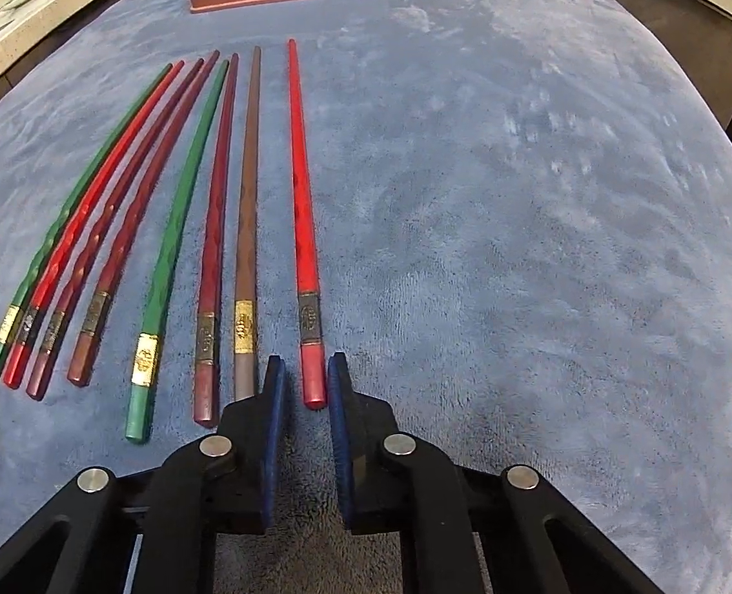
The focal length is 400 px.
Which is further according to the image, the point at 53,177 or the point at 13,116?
the point at 13,116

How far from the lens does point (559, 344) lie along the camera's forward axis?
0.13 meters

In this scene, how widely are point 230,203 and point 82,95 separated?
0.21 m

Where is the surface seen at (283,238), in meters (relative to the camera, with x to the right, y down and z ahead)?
(-0.032, -0.023, 0.155)

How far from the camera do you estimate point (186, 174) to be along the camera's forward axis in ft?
0.56

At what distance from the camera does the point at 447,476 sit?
0.235 feet

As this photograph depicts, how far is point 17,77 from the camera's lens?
31.1 centimetres

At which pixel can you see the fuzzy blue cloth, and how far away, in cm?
[532,237], 15.3 cm

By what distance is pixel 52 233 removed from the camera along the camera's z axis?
0.516 ft

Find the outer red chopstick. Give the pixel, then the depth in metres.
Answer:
[303, 198], 0.163 metres

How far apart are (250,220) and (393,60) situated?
0.15 meters

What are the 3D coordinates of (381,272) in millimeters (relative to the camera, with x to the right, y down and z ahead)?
(6, -9, 147)

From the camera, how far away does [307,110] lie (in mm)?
195

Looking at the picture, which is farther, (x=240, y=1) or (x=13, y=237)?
(x=240, y=1)

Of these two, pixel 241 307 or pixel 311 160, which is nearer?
pixel 241 307

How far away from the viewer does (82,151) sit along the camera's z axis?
7.53 inches

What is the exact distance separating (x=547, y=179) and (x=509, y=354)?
89 mm

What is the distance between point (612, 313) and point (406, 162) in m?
0.11

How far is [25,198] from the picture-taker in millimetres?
175
